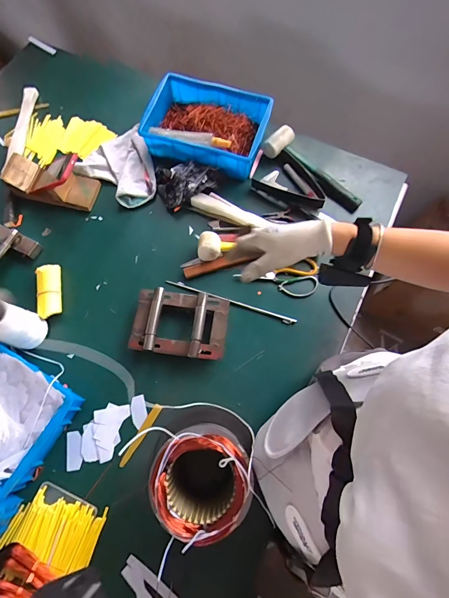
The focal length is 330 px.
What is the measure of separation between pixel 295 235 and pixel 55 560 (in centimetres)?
67.4

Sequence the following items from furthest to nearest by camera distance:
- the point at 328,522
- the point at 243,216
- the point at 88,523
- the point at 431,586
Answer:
the point at 243,216, the point at 88,523, the point at 328,522, the point at 431,586

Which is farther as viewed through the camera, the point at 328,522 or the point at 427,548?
the point at 328,522

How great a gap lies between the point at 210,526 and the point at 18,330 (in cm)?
51.5

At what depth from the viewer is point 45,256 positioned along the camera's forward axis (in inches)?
30.36

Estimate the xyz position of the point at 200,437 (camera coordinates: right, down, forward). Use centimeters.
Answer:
(-3.6, 21.0, 49.3)

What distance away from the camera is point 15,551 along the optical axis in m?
0.574

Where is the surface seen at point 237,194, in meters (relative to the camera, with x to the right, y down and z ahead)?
(0.033, -0.277, 0.865)

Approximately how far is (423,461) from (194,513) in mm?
379

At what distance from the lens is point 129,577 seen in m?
0.575

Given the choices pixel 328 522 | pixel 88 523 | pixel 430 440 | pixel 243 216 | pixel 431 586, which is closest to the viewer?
pixel 431 586

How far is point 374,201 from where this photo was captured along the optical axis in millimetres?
810

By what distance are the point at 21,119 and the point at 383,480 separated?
1130 mm

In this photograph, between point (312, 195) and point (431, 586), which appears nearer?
point (431, 586)

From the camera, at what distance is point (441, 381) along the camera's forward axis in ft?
0.847

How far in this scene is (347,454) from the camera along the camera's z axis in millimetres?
385

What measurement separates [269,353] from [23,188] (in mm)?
721

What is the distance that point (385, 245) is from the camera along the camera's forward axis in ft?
1.416

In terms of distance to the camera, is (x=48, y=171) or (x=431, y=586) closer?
(x=431, y=586)

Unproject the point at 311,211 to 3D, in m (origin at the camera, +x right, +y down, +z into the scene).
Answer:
(0.217, -0.218, 0.813)

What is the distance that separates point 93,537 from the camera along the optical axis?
58.6cm

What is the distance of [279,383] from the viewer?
75.6 cm

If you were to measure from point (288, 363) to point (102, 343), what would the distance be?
0.419 meters
